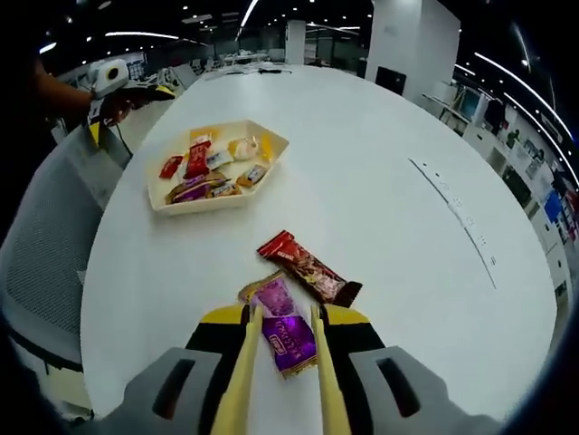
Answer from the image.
If I'm looking through this camera, how far away is point column 161, row 333 (meters)? A rough figure will do. 0.13
How far back from the lens is point column 132, row 132 (meters)? A rough figure will do. 2.39
how much further is point column 293, row 255 than point column 283, row 349 from the cam
[meters] A rough figure will do. 0.05
Depth to point column 381, row 279, please. [meters] A rough figure will do. 0.17
